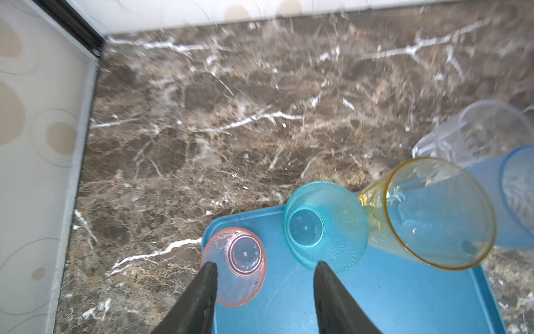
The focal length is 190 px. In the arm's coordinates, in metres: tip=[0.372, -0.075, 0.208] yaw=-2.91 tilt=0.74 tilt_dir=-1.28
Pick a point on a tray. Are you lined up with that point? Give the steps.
Tray: pixel (412, 298)
Going straight down, the gripper lands at: (270, 241)
Error right in the picture ≈ 0.193 m
Error up in the picture ≈ -0.069 m
Picture right, in the arm's axes = (cos(yaw), sin(yaw)) = (cos(-2.91), sin(-2.91)) = (-0.973, -0.230)
Picture up, in the arm's axes = (-sin(yaw), cos(yaw)) = (0.230, -0.973)
Move = error right · picture right + error up · picture up = 0.193 · (-0.973, -0.230) + (-0.069) · (0.230, -0.973) = (-0.204, 0.023) m
New position = tip + move = (0.372, -0.075) + (-0.204, 0.023) = (0.168, -0.052) m
Distance to move = √((-0.204)² + 0.023²) = 0.205 m
Lined up (within 0.02 m)? 0.205 ≥ 0.02, so no
